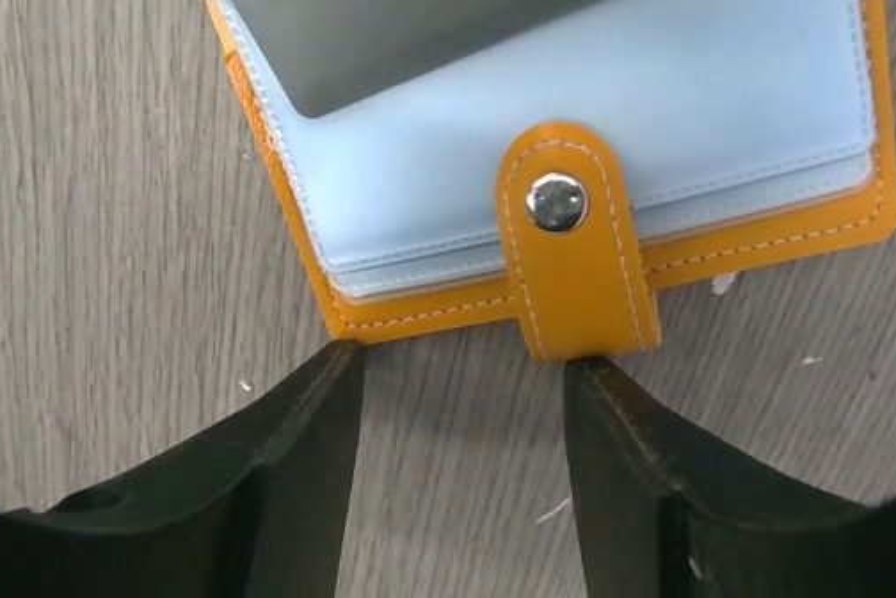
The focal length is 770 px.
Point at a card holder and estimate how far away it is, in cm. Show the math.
Pixel: (715, 73)
Edges: (253, 128), (887, 78)
Size in the image = sqrt((887 - 253)**2 + (128 - 78)**2) = 636 px
Real size ~ 10.3 cm
Distance = focal length * real size / size in the image = 770 * 10.3 / 636 = 12.5 cm
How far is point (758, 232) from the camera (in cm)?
12.9
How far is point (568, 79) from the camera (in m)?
0.119
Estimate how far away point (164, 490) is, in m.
0.077
